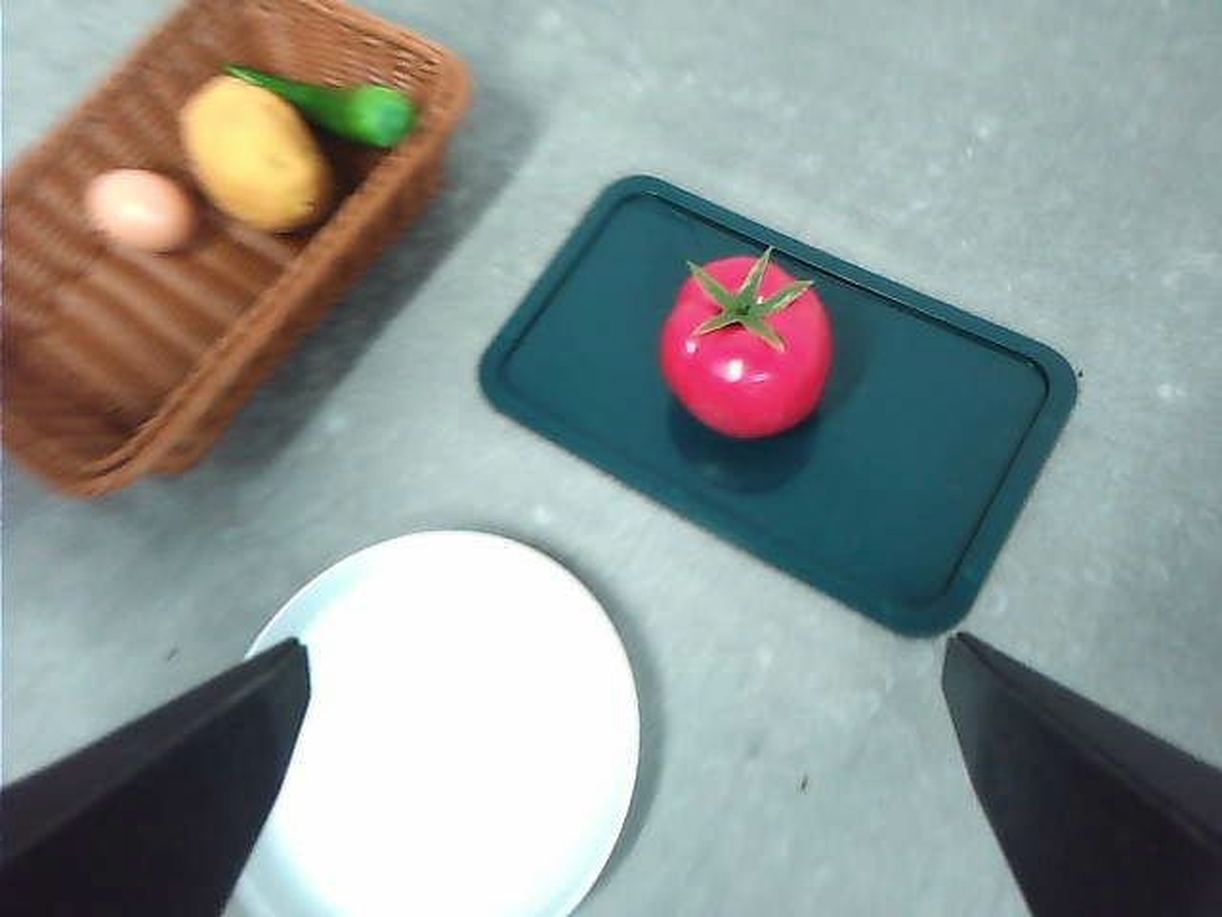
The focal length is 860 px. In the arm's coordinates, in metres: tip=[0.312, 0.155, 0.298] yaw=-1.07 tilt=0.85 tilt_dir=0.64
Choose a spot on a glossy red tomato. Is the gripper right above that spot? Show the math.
Glossy red tomato: pixel (745, 344)
Where the gripper would land: (721, 813)
Offset right in the image ≈ 0.022 m
Offset up in the image ≈ 0.180 m
Image right, in the arm's axes = (cos(yaw), sin(yaw)) = (cos(-1.07), sin(-1.07)) = (0.480, -0.877)
Image up, in the arm's axes = (-sin(yaw), cos(yaw)) = (0.877, 0.480)
Move = offset right × image right + offset up × image up = 0.022 × (0.480, -0.877) + 0.180 × (0.877, 0.480) = (0.168, 0.067) m
New position = tip + move = (0.312, 0.155) + (0.168, 0.067) = (0.480, 0.222) m
Length of the move = √(0.168² + 0.067²) = 0.181 m
Lined up (within 0.02 m)? 0.181 ≥ 0.02, so no
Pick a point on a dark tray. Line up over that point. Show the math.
Dark tray: pixel (917, 480)
Where the gripper would land: (721, 813)
Offset right in the image ≈ 0.098 m
Offset up in the image ≈ 0.144 m
Image right, in the arm's axes = (cos(yaw), sin(yaw)) = (cos(-1.07), sin(-1.07)) = (0.480, -0.877)
Image up, in the arm's axes = (-sin(yaw), cos(yaw)) = (0.877, 0.480)
Move = offset right × image right + offset up × image up = 0.098 × (0.480, -0.877) + 0.144 × (0.877, 0.480) = (0.173, -0.017) m
New position = tip + move = (0.312, 0.155) + (0.173, -0.017) = (0.485, 0.138) m
Length of the move = √(0.173² + (-0.017)²) = 0.174 m
Lined up before moving (within 0.02 m)? 0.174 ≥ 0.02, so no
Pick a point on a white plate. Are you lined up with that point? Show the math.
White plate: pixel (461, 734)
Where the gripper would land: (721, 813)
Offset right in the image ≈ -0.112 m
Offset up in the image ≈ 0.032 m
Image right, in the arm's axes = (cos(yaw), sin(yaw)) = (cos(-1.07), sin(-1.07)) = (0.480, -0.877)
Image up, in the arm's axes = (-sin(yaw), cos(yaw)) = (0.877, 0.480)
Move = offset right × image right + offset up × image up = -0.112 × (0.480, -0.877) + 0.032 × (0.877, 0.480) = (-0.026, 0.114) m
New position = tip + move = (0.312, 0.155) + (-0.026, 0.114) = (0.286, 0.269) m
Length of the move = √((-0.026)² + 0.114²) = 0.117 m
Lined up (within 0.02 m)? 0.117 ≥ 0.02, so no
